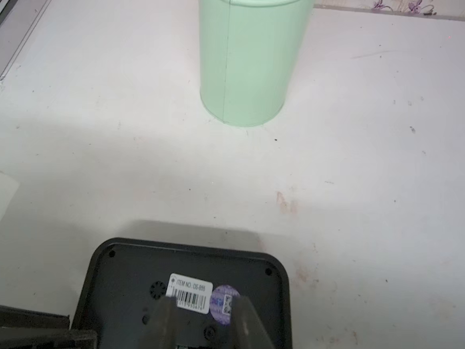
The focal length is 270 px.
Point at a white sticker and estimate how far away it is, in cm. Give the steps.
Position in the image: (190, 290)
Edge pixels: (167, 288), (208, 298)
Apparent size = sqrt((208 - 167)**2 + (298 - 288)**2) = 42 px
Physical size ~ 3.1 cm
Distance from the camera = focal length * physical size / apparent size = 270 * 3.1 / 42 = 19.9 cm
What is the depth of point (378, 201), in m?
0.264
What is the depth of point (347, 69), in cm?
35.7
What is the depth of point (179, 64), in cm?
36.7
